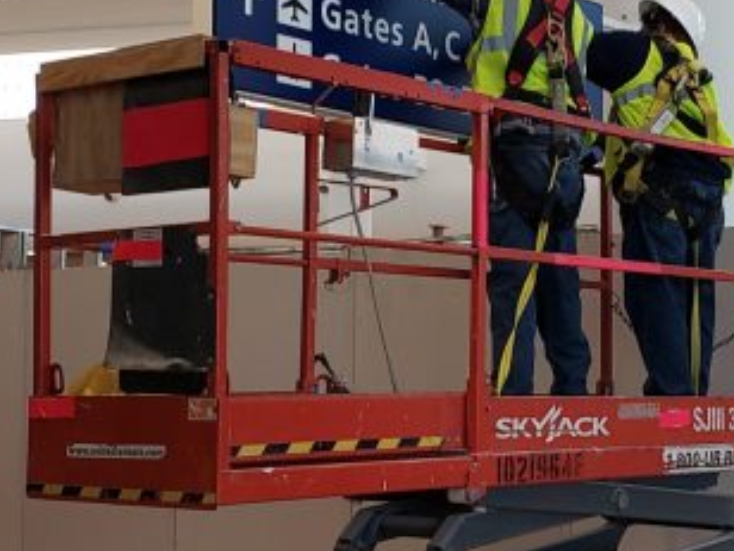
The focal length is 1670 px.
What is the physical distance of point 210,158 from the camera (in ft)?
18.7

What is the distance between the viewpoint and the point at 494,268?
7.39m

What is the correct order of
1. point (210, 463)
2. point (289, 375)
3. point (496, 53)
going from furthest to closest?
point (289, 375) → point (496, 53) → point (210, 463)

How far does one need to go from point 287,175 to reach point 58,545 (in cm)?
2247

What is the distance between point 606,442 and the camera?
23.0 ft

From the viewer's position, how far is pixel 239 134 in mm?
5839

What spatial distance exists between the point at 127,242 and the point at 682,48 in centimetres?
310

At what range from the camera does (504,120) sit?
23.4 feet

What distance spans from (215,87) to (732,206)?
5327 mm

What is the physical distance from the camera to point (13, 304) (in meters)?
12.1

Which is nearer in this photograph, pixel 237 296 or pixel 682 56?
pixel 682 56

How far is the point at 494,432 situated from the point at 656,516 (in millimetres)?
1201

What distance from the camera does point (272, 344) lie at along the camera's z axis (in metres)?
10.7

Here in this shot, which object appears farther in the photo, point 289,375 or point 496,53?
point 289,375

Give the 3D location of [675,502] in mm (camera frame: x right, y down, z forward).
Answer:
(1382, 1019, 7421)

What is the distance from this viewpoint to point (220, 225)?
558 centimetres

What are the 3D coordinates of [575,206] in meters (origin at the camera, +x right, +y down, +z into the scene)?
(0.91, -0.30, 7.27)

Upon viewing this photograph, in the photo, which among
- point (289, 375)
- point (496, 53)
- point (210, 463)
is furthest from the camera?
point (289, 375)

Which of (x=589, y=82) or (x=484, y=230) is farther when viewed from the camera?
(x=589, y=82)

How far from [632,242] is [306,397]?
2.57 meters

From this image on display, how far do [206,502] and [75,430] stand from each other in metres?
0.86

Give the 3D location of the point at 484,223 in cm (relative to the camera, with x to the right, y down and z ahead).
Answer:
(45, -20, 632)

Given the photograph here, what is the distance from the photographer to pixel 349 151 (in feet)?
21.5
